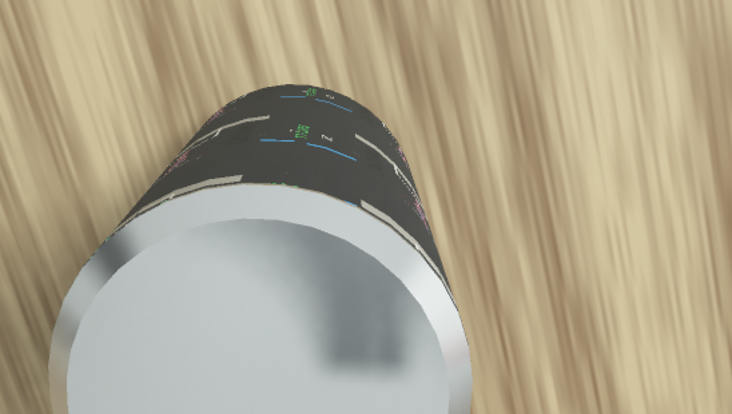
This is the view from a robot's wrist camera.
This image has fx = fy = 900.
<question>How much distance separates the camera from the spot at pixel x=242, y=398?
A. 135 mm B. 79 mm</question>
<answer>A.</answer>
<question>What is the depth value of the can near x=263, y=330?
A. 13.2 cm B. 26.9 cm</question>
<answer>A.</answer>
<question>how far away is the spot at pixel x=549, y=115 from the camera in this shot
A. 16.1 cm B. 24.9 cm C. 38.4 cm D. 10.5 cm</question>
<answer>B.</answer>
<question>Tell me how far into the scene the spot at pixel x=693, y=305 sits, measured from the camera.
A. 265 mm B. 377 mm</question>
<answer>A.</answer>
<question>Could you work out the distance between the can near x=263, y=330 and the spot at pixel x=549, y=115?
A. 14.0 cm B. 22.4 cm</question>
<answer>A.</answer>
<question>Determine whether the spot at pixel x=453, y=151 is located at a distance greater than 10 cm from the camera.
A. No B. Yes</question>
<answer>B.</answer>
